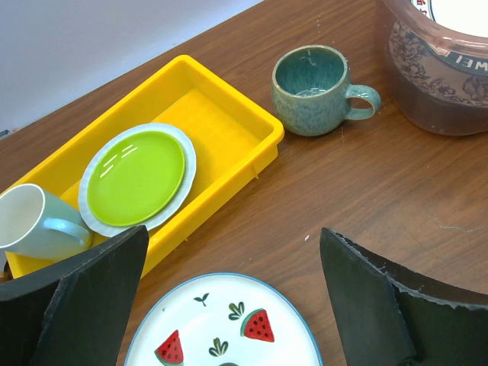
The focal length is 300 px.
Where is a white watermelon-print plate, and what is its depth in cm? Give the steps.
Location: (221, 319)
Edges: (144, 319), (303, 319)
Size in the image = 303 − 144 = 159 px
Real size ≈ 17.5 cm
Distance from the camera = focal length × real size / size in the image = 300 × 17.5 / 159 = 33.0 cm
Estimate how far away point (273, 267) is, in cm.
35.3
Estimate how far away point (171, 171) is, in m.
0.402
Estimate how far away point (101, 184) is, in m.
0.424
